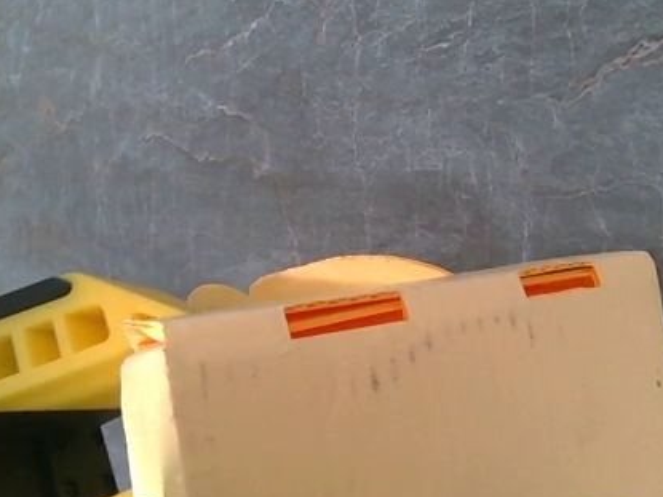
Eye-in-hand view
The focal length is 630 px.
Please verify whether the lens is less than 10 cm from the spot at pixel (141, 40). True or false?
False

Camera-to-spot at pixel (512, 376) range (cm)?
10.5 cm

Distance of the spot at pixel (122, 254) from the lens (cm)?
33.8 cm

What's the depth of the spot at pixel (486, 53) in this frame (cm)?
16.8 cm

In the actual world, the spot at pixel (512, 376) is how far from the spot at pixel (623, 256) (cm)?
4.2 cm

Looking at this photo, what's the depth of the spot at pixel (344, 146) (cm)?
21.0 cm

